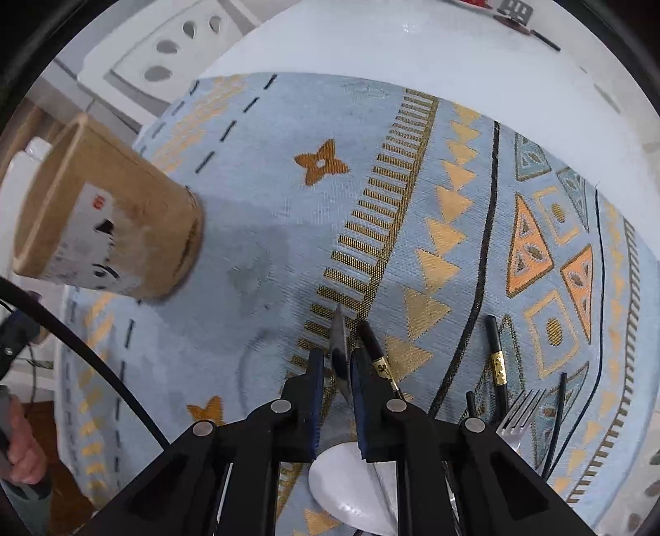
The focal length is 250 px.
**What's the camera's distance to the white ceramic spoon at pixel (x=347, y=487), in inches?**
4.8 in

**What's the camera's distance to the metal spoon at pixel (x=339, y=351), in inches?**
5.1 in

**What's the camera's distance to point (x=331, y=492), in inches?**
4.8 in

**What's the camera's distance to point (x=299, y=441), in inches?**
2.5 in

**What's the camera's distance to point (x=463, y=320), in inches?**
5.1 in

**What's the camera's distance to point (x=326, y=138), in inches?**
6.6 in

